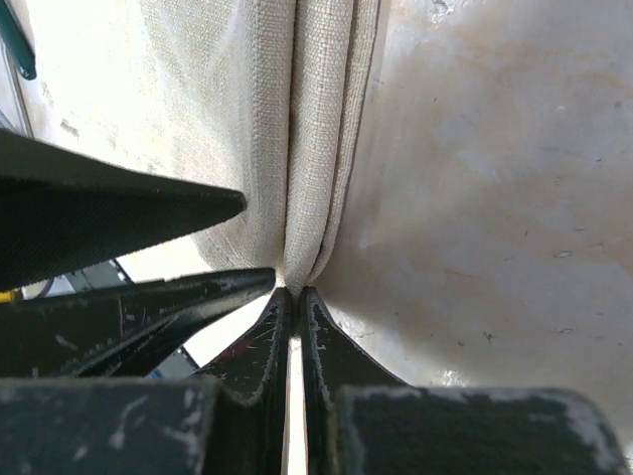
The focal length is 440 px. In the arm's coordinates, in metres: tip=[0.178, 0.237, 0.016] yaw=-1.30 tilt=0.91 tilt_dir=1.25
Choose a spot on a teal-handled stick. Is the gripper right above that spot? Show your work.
Teal-handled stick: at (17, 46)
Going straight down, the gripper lands at: (312, 289)
Gap right in the picture ≈ -0.294 m
Gap up in the picture ≈ 0.077 m
Picture right, in the arm's axes = (cos(yaw), sin(yaw)) = (cos(-1.30), sin(-1.30)) = (0.267, -0.964)
Picture up, in the arm's axes = (-sin(yaw), cos(yaw)) = (0.964, 0.267)
Move = gap right · picture right + gap up · picture up = -0.294 · (0.267, -0.964) + 0.077 · (0.964, 0.267) = (-0.004, 0.304) m
Target = tip + move = (0.178, 0.237) + (-0.004, 0.304) = (0.174, 0.541) m
Length of the move = √((-0.004)² + 0.304²) = 0.304 m
Lined up (within 0.02 m)? 0.304 ≥ 0.02, so no
